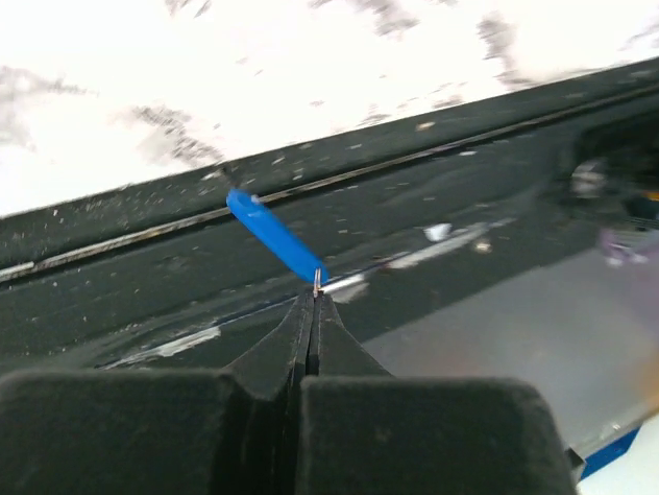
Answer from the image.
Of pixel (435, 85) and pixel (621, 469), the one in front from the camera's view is pixel (435, 85).
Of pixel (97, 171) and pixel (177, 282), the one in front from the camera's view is pixel (97, 171).
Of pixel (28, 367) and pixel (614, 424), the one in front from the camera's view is pixel (28, 367).
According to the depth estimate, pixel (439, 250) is 284 mm from the camera.
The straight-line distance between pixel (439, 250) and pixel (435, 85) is 111 mm.
